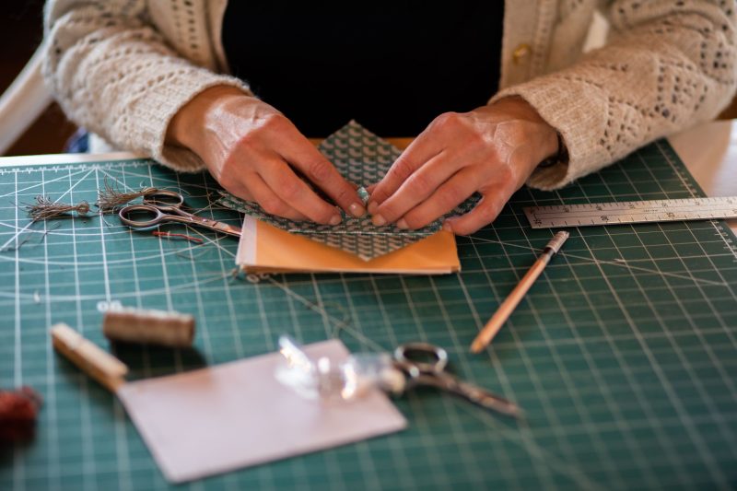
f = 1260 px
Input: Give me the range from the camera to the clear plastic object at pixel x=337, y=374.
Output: Roughly 0.862 metres.
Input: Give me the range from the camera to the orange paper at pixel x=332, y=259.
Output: Roughly 0.975 metres.
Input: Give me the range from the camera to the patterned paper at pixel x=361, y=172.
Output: Roughly 1.069 metres.
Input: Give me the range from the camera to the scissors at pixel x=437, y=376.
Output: Roughly 0.863 metres.
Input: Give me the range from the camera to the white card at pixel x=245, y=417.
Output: Roughly 0.836 metres.
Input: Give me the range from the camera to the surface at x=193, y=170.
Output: Roughly 1.069 metres.
